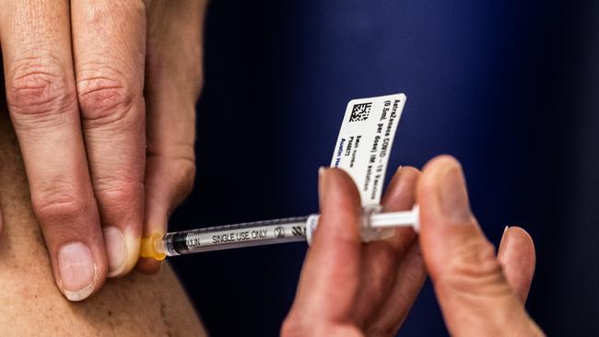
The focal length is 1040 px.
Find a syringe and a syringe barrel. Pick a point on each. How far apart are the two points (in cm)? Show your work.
Syringe: at (267, 234), depth: about 31.9 cm
Syringe barrel: at (234, 236), depth: about 32.7 cm
Difference across the image: about 1.1 cm
Depth difference = 32.7 - 31.9 = 0.8 cm
Distance = sqrt(difference across the image^2 + depth difference^2) = sqrt(1.1^2 + 0.8^2) = 1.4 cm
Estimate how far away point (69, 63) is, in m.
0.317
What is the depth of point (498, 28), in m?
0.426
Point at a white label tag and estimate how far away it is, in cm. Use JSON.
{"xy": [368, 143], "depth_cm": 29.7}
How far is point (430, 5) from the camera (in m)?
0.435
